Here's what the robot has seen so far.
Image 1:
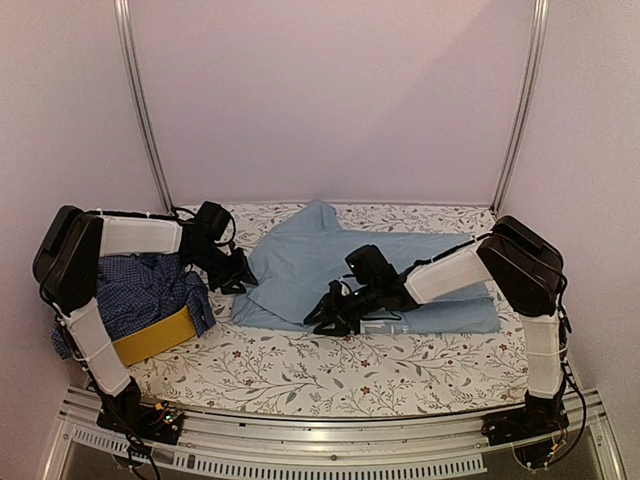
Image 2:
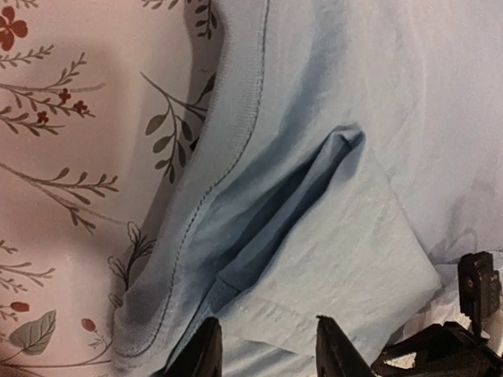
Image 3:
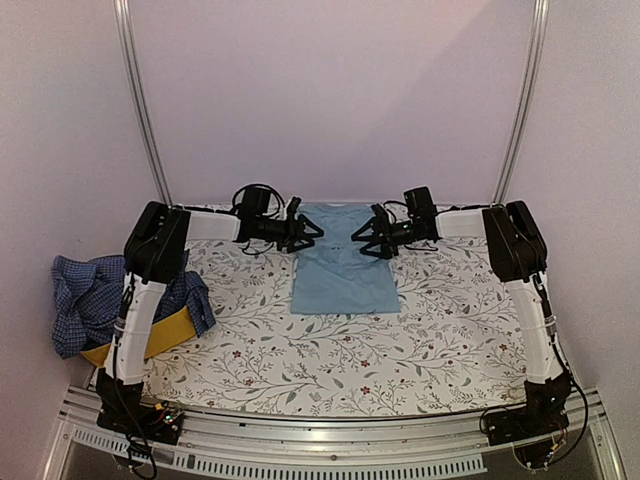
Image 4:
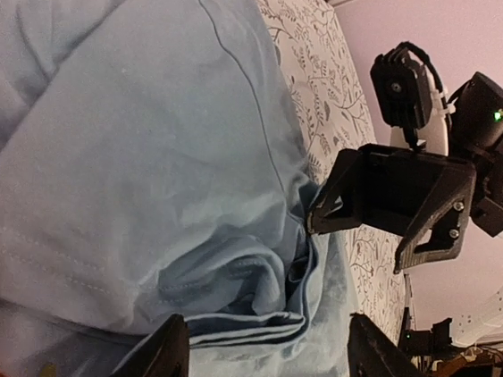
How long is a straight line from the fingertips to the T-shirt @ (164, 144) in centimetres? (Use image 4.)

10.1

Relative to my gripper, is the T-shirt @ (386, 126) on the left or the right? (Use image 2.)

right

